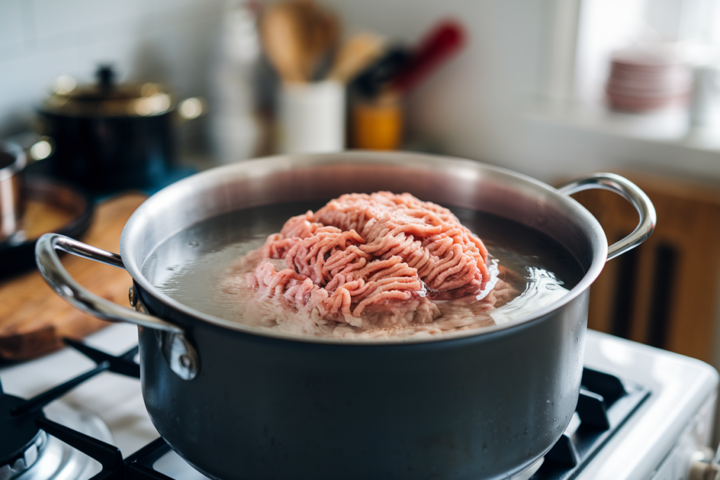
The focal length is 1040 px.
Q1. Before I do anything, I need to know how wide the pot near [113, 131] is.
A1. 0.2m

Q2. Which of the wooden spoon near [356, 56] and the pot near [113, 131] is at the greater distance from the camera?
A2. the wooden spoon

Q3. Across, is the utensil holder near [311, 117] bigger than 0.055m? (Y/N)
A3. Y

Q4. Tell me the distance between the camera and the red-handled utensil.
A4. 1.8m

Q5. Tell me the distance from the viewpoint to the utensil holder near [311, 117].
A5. 1.8m

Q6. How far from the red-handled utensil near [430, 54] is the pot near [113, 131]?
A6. 0.6m

